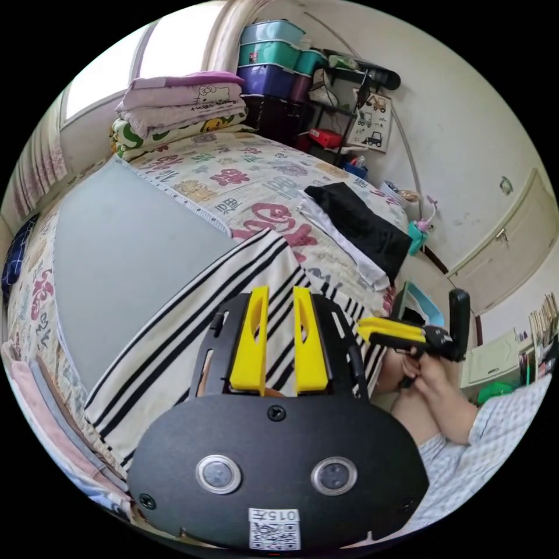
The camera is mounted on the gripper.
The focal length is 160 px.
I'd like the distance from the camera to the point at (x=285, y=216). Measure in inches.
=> 20.0 in
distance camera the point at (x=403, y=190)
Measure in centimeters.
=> 131.9 cm
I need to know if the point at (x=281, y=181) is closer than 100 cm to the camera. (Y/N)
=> Y
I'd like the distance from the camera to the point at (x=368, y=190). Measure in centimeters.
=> 80.7 cm
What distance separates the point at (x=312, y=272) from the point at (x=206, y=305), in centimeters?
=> 26.8 cm
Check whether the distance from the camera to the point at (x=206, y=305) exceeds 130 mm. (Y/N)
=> Y
